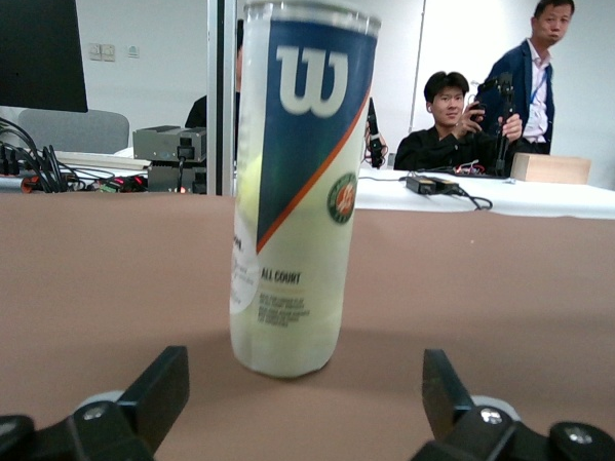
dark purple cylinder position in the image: not visible
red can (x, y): not visible
